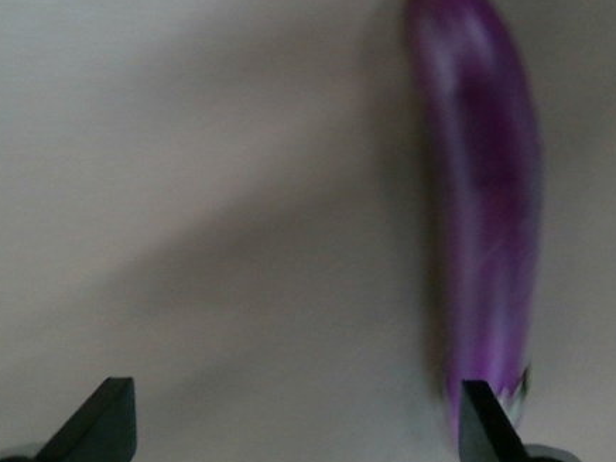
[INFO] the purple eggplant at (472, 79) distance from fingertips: 0.120 meters.
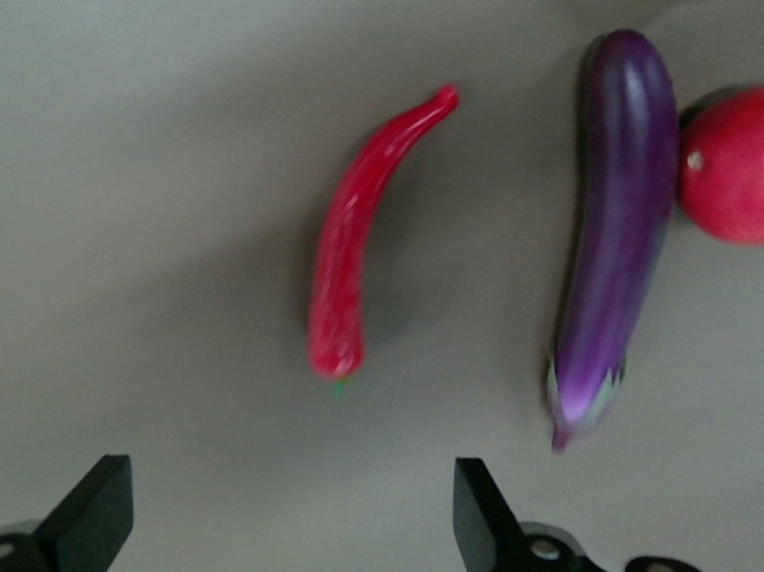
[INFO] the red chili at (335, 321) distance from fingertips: 0.121 meters.
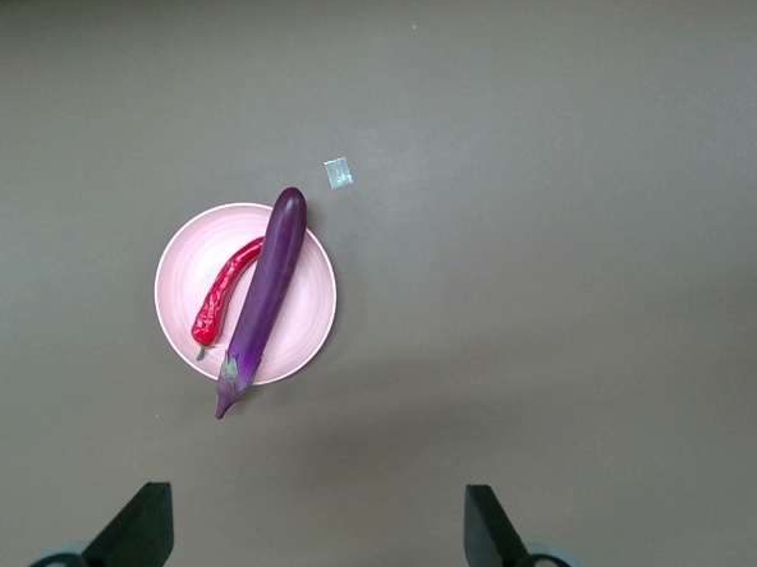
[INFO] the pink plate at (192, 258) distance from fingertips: 0.432 meters.
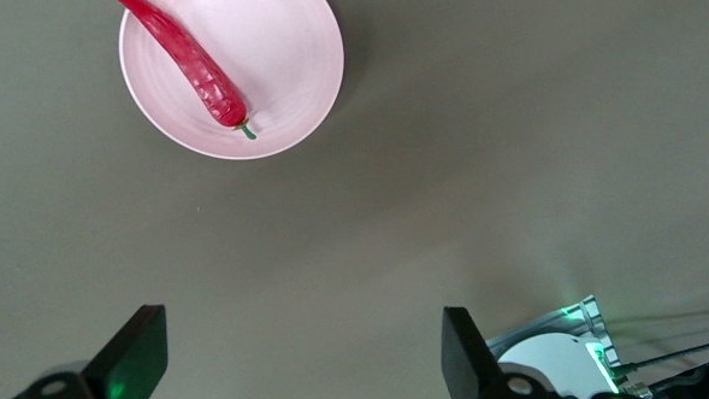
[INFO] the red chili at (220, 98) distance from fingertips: 0.299 meters.
